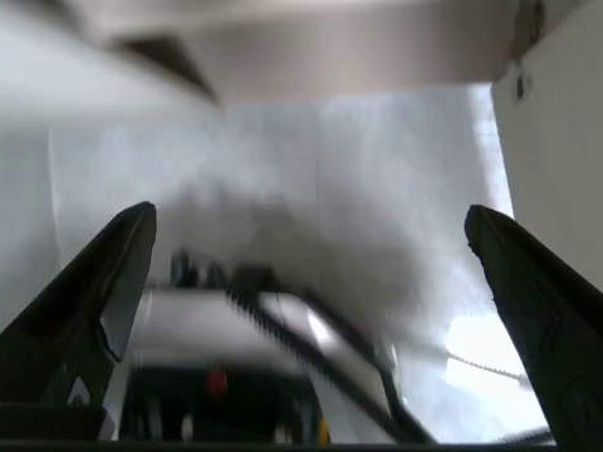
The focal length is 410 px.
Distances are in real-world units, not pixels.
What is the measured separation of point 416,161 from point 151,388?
548 mm

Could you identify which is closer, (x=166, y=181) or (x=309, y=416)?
(x=309, y=416)

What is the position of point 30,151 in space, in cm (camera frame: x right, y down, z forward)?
(-53.6, -14.8, 78.0)

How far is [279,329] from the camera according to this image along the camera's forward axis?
1.667ft

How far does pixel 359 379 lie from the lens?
20.18 inches

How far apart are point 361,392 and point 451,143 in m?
0.429

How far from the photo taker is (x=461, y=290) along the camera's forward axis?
0.703 meters

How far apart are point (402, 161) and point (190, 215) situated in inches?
16.04

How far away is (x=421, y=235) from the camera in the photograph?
0.711m

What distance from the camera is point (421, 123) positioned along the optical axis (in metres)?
0.700

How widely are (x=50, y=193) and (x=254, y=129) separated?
0.457m

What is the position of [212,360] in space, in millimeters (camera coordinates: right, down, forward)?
(-122, 185, 556)

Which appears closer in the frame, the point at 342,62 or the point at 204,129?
the point at 342,62

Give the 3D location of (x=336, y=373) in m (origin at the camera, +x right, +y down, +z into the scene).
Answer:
(0.043, 0.182, 0.507)

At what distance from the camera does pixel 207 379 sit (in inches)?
21.71

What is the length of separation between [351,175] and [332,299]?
228 millimetres

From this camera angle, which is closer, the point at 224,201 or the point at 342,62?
the point at 342,62

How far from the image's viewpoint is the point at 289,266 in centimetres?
76.1

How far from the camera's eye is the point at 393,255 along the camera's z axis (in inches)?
28.50

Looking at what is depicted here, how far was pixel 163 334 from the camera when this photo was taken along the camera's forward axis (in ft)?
1.833

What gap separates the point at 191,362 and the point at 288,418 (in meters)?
0.152
